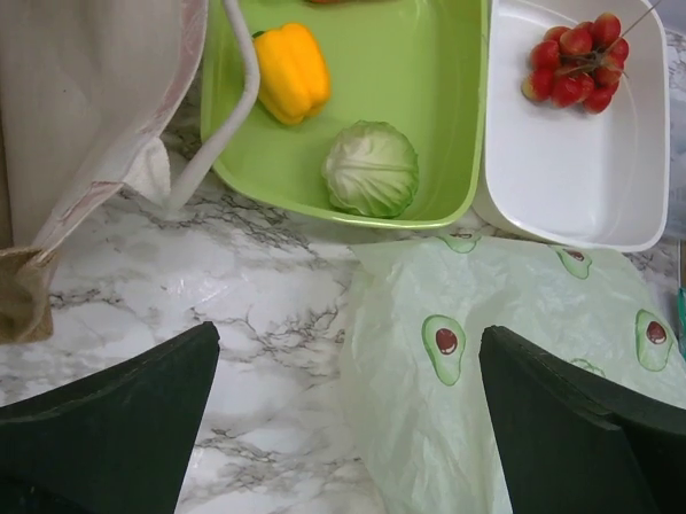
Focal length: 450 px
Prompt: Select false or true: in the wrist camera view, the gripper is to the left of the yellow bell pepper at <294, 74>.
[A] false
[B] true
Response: A

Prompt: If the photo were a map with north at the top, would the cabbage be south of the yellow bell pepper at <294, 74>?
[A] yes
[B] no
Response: A

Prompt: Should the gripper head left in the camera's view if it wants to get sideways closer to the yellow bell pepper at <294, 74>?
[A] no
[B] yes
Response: B

